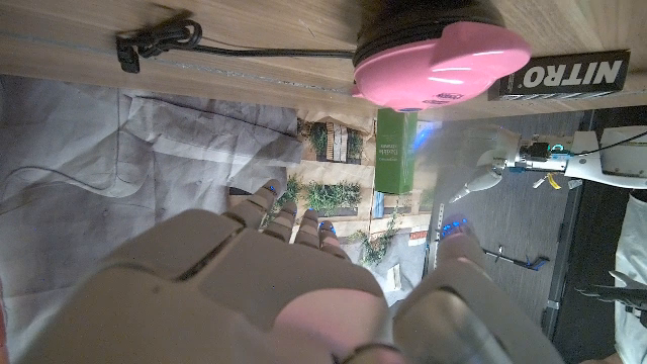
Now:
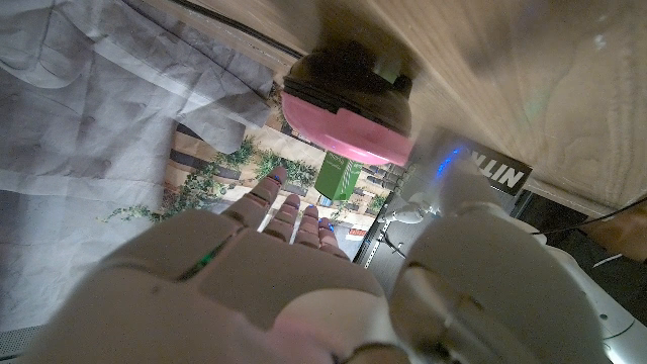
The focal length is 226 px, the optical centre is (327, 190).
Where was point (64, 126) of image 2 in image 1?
[144, 224]
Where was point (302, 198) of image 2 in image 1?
[355, 218]
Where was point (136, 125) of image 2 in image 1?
[198, 202]
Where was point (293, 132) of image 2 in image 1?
[328, 157]
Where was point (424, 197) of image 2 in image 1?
[493, 154]
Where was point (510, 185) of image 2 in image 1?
[609, 81]
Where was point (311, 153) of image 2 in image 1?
[350, 170]
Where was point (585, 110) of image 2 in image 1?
out of view
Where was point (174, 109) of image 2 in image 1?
[223, 176]
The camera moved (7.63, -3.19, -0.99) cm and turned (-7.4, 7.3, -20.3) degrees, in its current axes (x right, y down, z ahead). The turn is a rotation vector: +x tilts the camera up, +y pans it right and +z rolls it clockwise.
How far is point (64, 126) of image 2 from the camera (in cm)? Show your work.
In image 1: (144, 224)
Lens distortion: small
Without the rotation = (144, 224) rotated by (7.4, -7.3, 20.3) degrees = (94, 118)
Parallax in x = 94 - 64 = 30 px
Pixels from centre = 94 - 327 = -233 px
Depth = (focal length * move right - pixels from centre * move ahead) / parallax = (226 * 7.63 - (-233) * (-0.99)) / 30 = (1724.38 - 230.67) / 30 = 1493.71 / 30 = 49.8 cm
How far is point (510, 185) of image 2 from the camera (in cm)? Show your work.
In image 1: (609, 81)
Lens distortion: small, but non-square pixels can throw off triangulation
Depth ~ 31.5 cm
